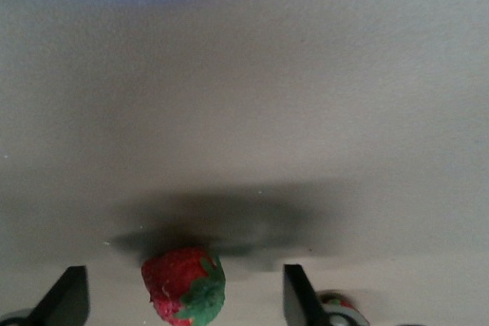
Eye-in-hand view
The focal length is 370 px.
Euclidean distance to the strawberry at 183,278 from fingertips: 20 millimetres
